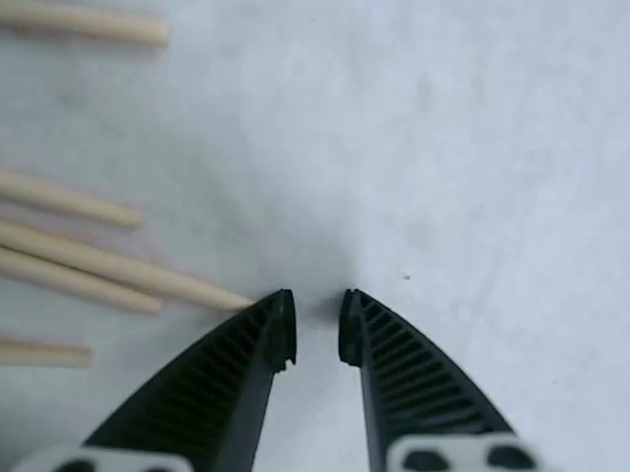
**Question:** Is the surface at 353,251 at a shallower depth than the surface at 615,335? Format: JSON
**Answer:** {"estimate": true}

**Question:** At what distance from the camera does the surface at 171,331 appear, in m? Format: JSON
**Answer:** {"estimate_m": 0.143}

**Question:** Measure the surface at 615,335 to the surface at 171,331, straight line. Use m. Format: JSON
**Answer:** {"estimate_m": 0.150}

